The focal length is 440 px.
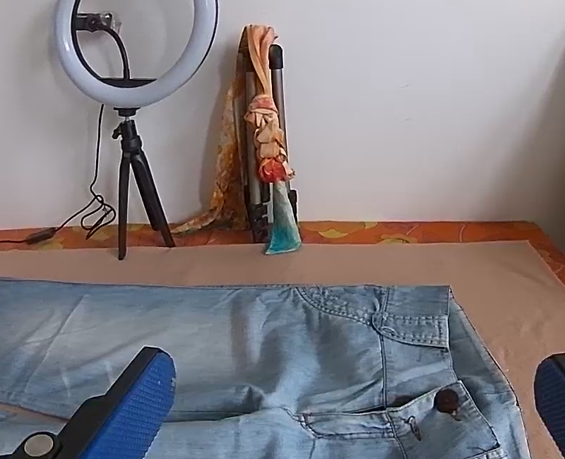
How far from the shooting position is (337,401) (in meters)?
0.369

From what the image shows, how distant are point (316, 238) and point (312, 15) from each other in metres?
0.344

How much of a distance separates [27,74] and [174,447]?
2.153 feet

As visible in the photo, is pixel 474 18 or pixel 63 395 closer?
pixel 63 395

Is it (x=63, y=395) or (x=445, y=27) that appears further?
(x=445, y=27)

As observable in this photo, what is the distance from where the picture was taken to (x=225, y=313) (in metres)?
0.514

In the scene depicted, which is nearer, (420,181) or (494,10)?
(494,10)

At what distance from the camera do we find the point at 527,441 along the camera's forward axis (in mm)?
295

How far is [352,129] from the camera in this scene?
0.667 m

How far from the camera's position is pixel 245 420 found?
0.327 metres

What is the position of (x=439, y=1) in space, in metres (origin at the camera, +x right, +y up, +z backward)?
(0.223, 0.345, -0.563)

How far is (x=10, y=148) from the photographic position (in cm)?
70.0

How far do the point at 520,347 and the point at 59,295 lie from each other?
0.599 meters

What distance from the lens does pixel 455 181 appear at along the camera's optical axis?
0.691m

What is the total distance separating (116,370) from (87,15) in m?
0.492

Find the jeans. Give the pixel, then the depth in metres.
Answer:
[222, 421], 0.330 metres

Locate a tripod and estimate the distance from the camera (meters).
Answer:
(126, 135), 0.603 meters

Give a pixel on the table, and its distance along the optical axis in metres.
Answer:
[533, 306], 0.496 metres

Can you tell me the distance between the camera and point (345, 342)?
440 millimetres

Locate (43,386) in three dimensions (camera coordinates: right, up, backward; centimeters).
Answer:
(-26.6, -16.6, -40.5)

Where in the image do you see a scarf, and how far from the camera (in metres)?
(272, 149), 0.587 metres
